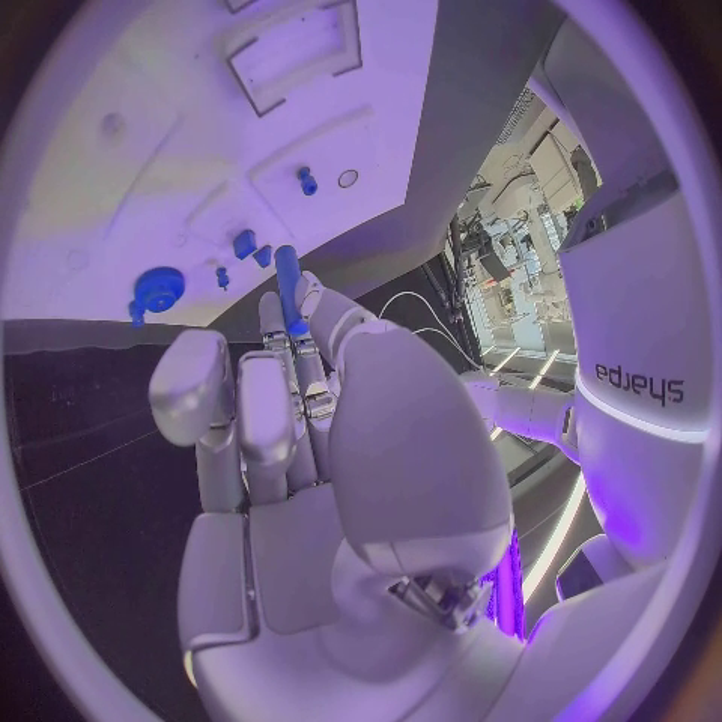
**Is pixel [253, 193] or is pixel [510, 197] the farther one from the camera?**
Pixel [510, 197].

**Quick one: depth of pixel [319, 173] in m?**
0.16 m.

**How much distance separates the camera from pixel [269, 253] in m?**
0.22 m.

**Pixel [503, 169] closer than 0.63 m to the lens?**
No.

**Let me check the distance from pixel [319, 173] to pixel [253, 193]. Answer in m.**
0.06 m.

**Any idea how far pixel [503, 169] is from pixel [269, 253] in m?**
2.55 m.

**What distance is pixel [402, 241] from the camera at in m?**
0.41 m.

**How far is pixel [235, 191] from me, looking through this camera in m?**
0.13 m.

